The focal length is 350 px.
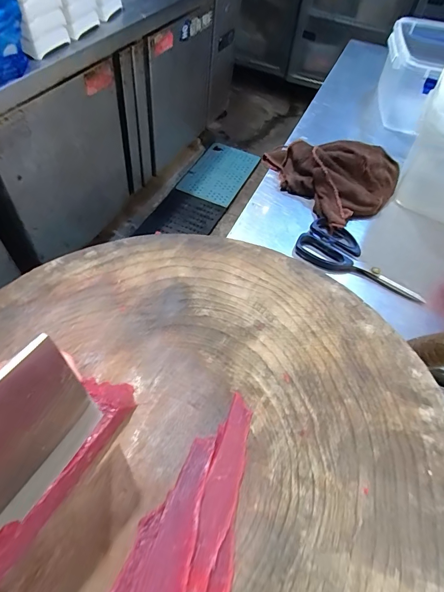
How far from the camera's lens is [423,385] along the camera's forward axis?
275mm

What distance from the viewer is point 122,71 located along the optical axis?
107.4 centimetres

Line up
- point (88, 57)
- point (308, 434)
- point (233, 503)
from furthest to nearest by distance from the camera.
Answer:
1. point (88, 57)
2. point (308, 434)
3. point (233, 503)

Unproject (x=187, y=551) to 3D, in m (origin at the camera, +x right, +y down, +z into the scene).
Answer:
(-0.019, 0.139, 0.190)

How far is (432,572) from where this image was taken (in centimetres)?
20.5

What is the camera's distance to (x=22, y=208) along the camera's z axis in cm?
96.1

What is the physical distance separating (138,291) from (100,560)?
19.1 cm

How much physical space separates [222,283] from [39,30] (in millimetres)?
936

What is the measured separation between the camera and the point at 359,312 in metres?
0.31

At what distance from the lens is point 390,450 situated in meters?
0.24

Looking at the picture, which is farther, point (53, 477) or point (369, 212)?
point (369, 212)

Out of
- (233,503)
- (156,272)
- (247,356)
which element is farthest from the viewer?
(156,272)

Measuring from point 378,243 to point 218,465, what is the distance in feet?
1.57

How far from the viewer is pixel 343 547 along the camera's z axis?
0.21 metres

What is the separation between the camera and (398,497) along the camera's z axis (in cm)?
22.8

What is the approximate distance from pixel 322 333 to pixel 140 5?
4.479ft

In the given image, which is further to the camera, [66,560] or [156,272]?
[156,272]

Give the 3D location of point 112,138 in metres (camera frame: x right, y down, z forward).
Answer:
(-0.365, -0.527, 1.160)

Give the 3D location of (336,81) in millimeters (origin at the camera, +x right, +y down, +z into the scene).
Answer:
(285, -534, 864)

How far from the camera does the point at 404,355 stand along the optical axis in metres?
0.29

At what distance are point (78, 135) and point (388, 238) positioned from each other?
2.994 feet

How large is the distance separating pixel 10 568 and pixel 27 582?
0.01 metres

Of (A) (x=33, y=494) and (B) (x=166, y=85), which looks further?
(B) (x=166, y=85)
